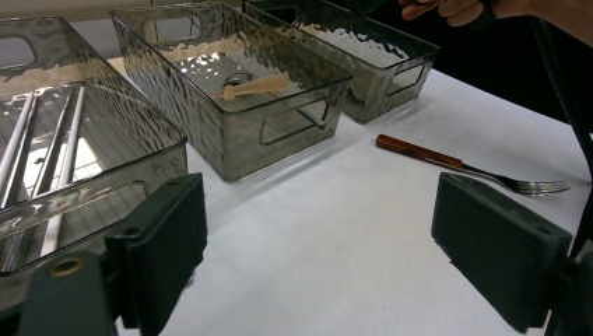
- Which lies at the greater depth: pixel <365, 244> or pixel <255, 310>?
= pixel <365, 244>
- From where this photo was taken, how far away is pixel <445, 88>? (Unit: m) A rough figure will do. Number only.
= 0.51
- Please determine whether pixel <392, 86> is closer to the camera than pixel <146, 217>. Write 1 for yes and 0 for no.
= 0
- So how far away from us is pixel <167, 56> in this picture? (Unit: m) A rough figure will do. Number only.
= 0.43
- Range to pixel <451, 189>? (Unit: m) A rough figure will do. Number only.
= 0.09
